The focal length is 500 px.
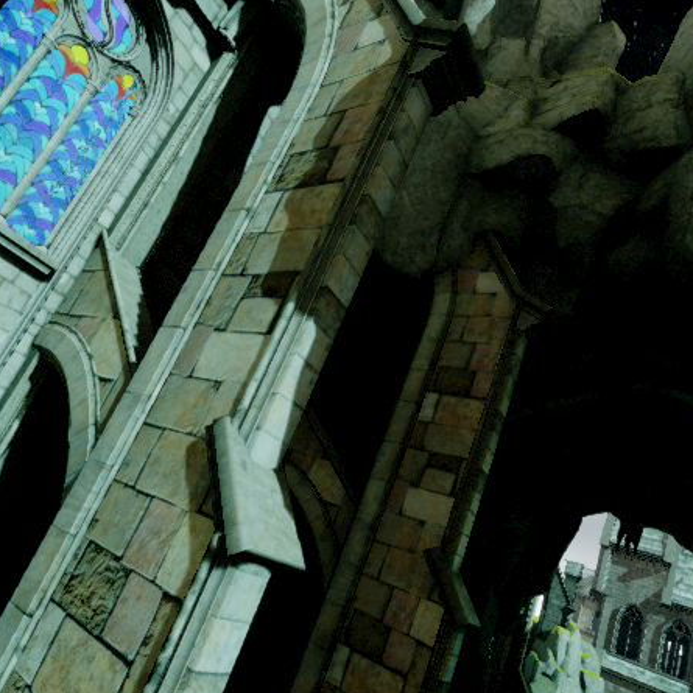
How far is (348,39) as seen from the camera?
313 inches

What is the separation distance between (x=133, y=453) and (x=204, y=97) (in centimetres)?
779

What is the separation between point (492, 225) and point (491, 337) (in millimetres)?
3129

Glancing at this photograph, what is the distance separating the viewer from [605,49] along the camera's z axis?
15.6 meters

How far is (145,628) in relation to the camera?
159 inches

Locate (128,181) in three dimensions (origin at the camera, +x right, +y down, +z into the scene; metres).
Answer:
(-3.98, -2.95, 9.44)

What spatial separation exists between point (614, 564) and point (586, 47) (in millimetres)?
41248

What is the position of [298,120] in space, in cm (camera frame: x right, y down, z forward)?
(-67, -307, 727)

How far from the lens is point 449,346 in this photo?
1128 cm

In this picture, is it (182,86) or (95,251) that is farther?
(182,86)

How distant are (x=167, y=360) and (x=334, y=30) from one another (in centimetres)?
581

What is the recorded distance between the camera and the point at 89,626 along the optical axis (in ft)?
14.3

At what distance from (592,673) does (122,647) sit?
4300 cm

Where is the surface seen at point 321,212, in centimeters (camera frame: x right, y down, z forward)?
(-29, -151, 595)

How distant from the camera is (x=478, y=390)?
10316 mm

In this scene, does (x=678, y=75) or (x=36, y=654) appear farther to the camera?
(x=678, y=75)

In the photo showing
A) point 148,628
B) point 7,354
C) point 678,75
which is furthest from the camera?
point 678,75

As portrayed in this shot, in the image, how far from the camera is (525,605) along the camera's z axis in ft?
63.6

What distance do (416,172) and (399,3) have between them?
5.68 meters

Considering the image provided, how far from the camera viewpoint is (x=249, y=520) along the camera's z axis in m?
4.08

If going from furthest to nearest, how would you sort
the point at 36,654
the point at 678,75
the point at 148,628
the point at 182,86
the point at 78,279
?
the point at 678,75 > the point at 182,86 > the point at 78,279 > the point at 36,654 > the point at 148,628

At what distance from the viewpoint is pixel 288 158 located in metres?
7.01

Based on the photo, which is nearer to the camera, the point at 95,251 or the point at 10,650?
the point at 10,650
